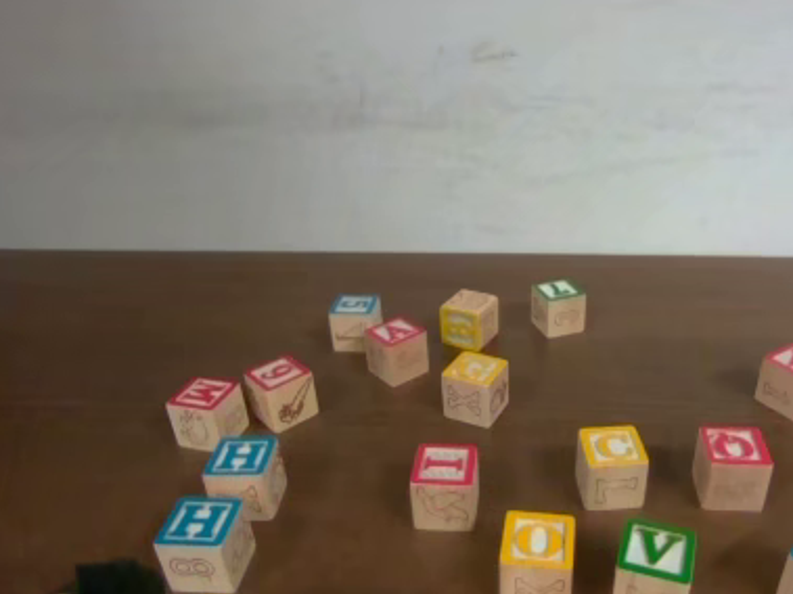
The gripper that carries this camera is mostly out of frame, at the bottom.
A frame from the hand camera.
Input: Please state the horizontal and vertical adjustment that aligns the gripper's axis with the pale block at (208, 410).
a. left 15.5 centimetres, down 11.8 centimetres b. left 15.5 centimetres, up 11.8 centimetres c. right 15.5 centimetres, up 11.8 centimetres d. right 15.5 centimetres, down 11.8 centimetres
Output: a. left 15.5 centimetres, down 11.8 centimetres
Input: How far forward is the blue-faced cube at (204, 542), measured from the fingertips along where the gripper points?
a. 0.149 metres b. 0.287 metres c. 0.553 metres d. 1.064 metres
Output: a. 0.149 metres
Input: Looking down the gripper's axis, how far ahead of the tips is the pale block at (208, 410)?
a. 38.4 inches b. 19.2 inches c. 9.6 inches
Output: c. 9.6 inches
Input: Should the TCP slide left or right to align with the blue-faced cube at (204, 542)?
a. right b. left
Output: b. left
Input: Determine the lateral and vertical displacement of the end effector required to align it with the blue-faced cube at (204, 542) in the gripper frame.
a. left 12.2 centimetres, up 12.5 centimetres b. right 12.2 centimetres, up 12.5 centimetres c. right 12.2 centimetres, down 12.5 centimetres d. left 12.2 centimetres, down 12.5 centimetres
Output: d. left 12.2 centimetres, down 12.5 centimetres
